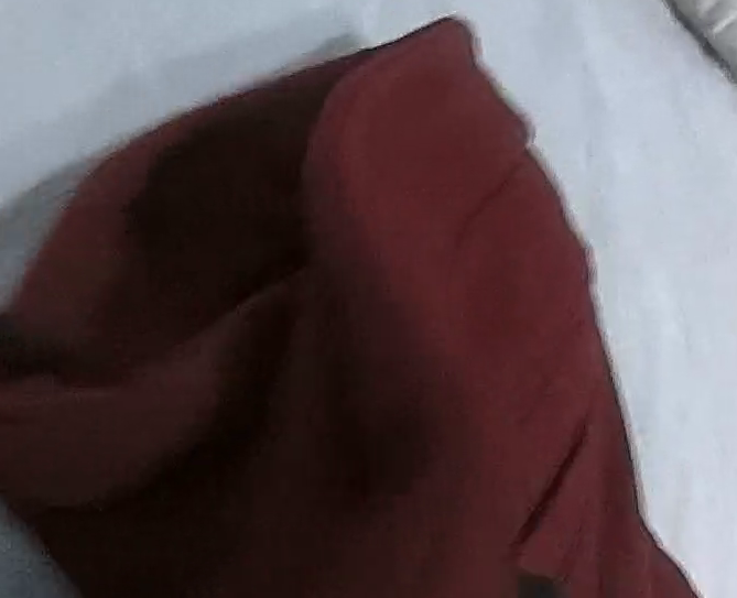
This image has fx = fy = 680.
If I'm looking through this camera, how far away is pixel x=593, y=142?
29.5 cm
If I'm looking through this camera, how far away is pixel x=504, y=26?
26.2 cm
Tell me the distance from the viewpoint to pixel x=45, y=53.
11.8 cm
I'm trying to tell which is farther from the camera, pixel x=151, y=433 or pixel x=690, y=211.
Pixel x=690, y=211
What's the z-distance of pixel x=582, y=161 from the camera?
28.0 cm
